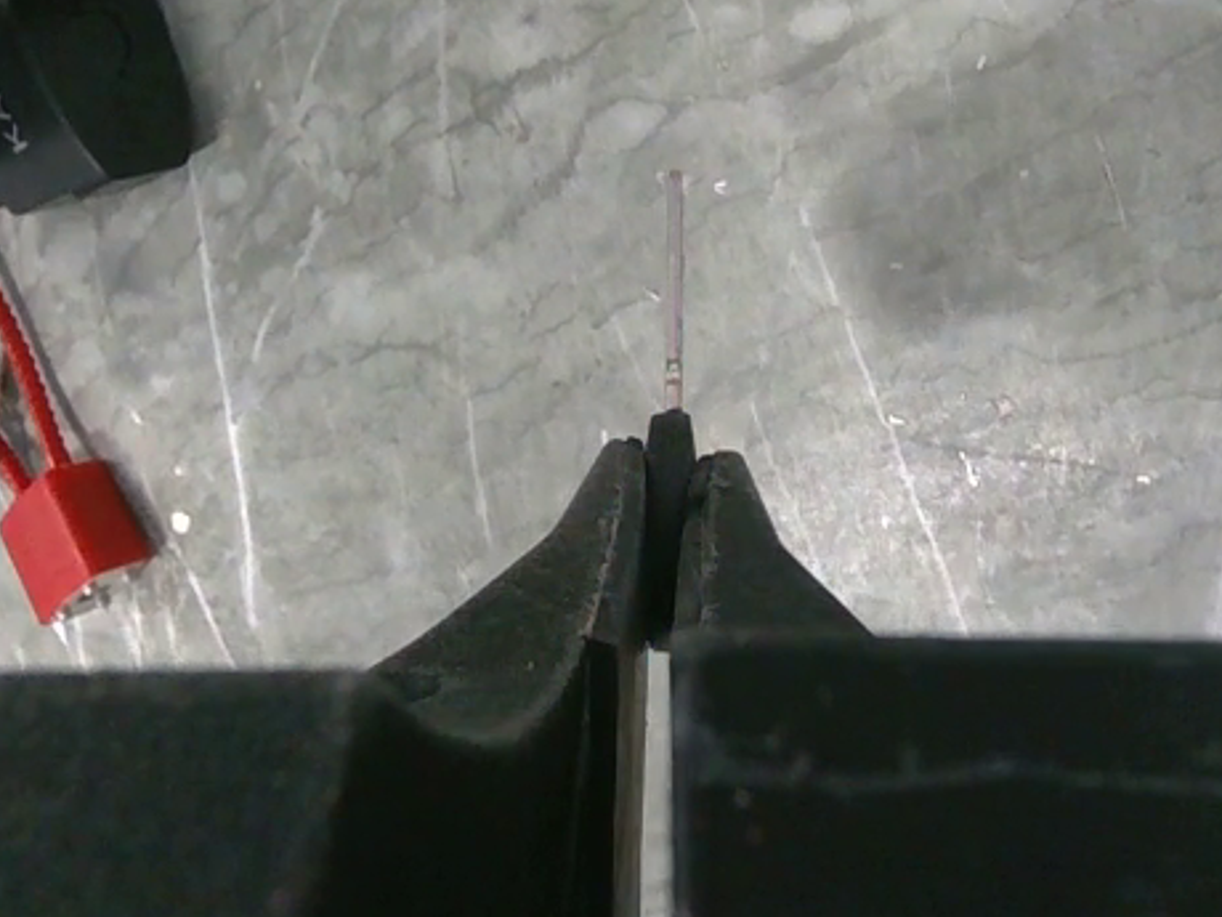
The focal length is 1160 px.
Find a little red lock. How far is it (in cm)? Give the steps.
Position in the image: (73, 530)
Opposite edges: (41, 477), (97, 588)
Apparent size = √((97 - 41)² + (588 - 477)²) = 124 px
True size ≈ 3.2 cm
Distance from the camera = focal length · true size / apparent size = 1160 · 3.2 / 124 = 29.9 cm
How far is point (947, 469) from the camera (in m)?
0.18
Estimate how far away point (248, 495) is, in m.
0.28
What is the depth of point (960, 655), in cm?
3.4
